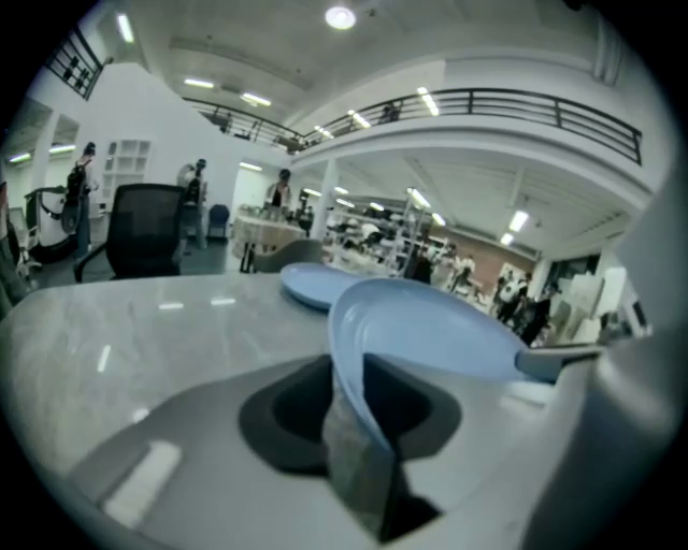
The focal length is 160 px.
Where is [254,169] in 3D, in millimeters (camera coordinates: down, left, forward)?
(-3517, 2995, 4326)

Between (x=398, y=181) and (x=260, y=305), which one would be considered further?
(x=398, y=181)

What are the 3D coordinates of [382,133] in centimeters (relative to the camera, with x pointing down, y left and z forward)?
(-233.5, -59.6, 210.9)

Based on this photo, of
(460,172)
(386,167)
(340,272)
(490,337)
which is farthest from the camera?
(386,167)

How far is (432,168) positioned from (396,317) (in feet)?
12.445

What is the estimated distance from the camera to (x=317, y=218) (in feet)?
11.394

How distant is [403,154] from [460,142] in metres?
0.944

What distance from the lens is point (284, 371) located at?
0.177 metres

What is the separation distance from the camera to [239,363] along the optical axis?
162 mm

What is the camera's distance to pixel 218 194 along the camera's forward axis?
2681 millimetres

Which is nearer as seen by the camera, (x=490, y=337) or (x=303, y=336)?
(x=490, y=337)

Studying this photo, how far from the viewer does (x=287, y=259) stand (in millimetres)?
910

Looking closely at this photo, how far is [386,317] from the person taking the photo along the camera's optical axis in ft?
0.511

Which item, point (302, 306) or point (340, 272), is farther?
point (340, 272)

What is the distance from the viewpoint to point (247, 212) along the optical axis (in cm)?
474.6

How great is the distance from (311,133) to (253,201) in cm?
297.9

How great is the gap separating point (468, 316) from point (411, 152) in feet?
9.159

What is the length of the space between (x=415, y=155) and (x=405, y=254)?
5.364ft

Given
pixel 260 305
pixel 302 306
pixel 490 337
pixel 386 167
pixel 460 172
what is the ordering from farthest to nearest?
pixel 386 167 > pixel 460 172 > pixel 302 306 > pixel 260 305 > pixel 490 337

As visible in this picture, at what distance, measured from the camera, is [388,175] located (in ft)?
12.246

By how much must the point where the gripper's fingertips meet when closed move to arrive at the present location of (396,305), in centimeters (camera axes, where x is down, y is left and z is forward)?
(-2.2, -4.6, 5.8)

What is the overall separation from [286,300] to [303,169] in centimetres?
526.0

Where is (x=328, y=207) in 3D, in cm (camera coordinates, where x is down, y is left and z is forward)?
(-153.4, 38.6, 345.3)

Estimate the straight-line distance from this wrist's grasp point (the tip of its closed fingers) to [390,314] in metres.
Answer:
0.064

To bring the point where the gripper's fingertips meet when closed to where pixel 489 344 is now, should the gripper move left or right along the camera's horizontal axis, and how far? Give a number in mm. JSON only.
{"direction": "right", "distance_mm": 160}

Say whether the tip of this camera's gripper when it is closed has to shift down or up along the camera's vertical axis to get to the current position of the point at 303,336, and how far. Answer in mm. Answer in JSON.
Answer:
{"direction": "down", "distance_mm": 43}

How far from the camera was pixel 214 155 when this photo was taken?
227.7 centimetres
